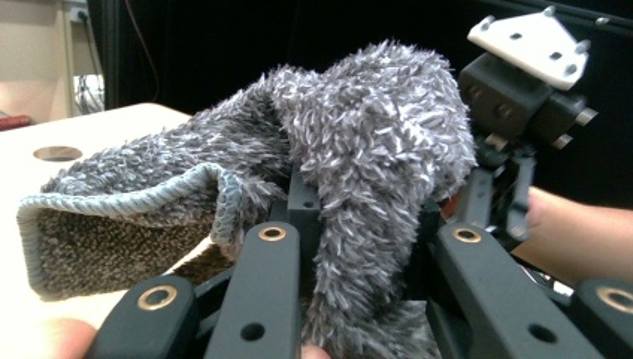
Locate the grey fluffy cloth and estimate the distance from the camera (m).
Answer:
x=351, y=150, 0.08 metres
What's the camera-distance offset of the spot at pixel x=614, y=84 beyond the spot at pixel x=415, y=302? Round it.
Answer:
Approximately 0.76 metres.
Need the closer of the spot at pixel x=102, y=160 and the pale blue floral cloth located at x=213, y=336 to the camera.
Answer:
I can't spot any pale blue floral cloth.
